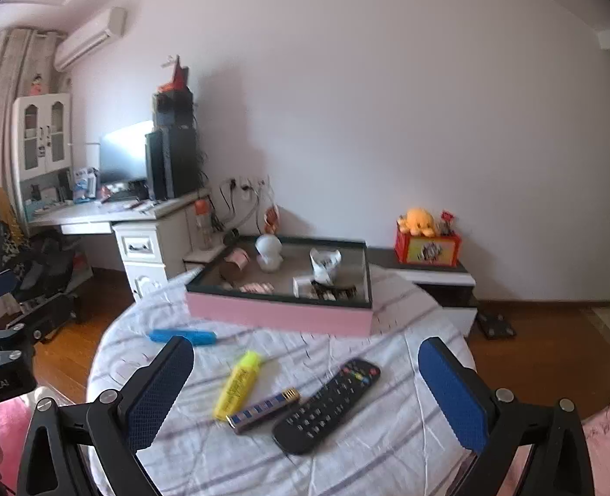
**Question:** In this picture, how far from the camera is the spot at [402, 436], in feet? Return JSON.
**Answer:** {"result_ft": 0.7}

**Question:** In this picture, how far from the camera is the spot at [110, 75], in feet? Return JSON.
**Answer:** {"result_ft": 4.3}

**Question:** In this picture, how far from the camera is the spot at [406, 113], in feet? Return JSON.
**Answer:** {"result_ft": 4.1}

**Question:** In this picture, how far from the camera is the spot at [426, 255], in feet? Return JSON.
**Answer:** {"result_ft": 4.2}

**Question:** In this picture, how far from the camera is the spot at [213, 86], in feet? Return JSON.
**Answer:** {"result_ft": 4.3}

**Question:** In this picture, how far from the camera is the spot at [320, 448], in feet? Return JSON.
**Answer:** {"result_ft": 0.7}

